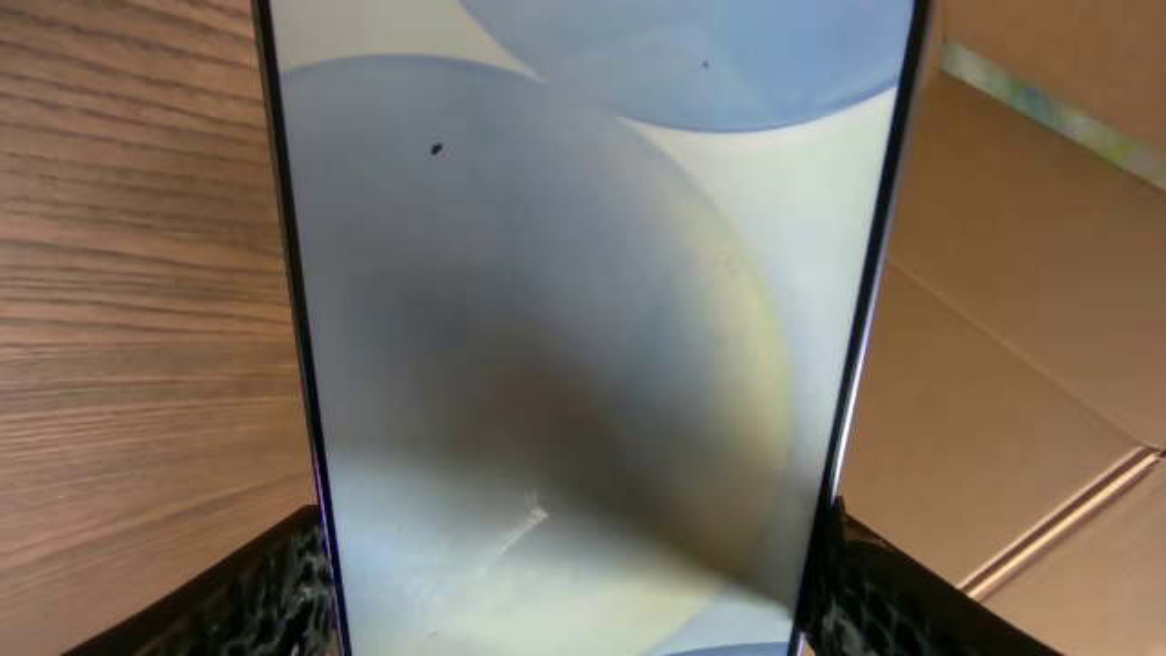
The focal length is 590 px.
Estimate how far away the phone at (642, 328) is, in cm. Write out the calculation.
Real size ≈ 7.4 cm
Endpoints: (297, 328), (866, 328)
Size in the image = 866 - 297 = 569 px
Distance from the camera = focal length × real size / size in the image = 590 × 7.4 / 569 = 7.7 cm
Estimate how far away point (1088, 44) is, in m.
0.498
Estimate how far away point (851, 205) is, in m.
0.072
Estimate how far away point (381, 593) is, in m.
0.091
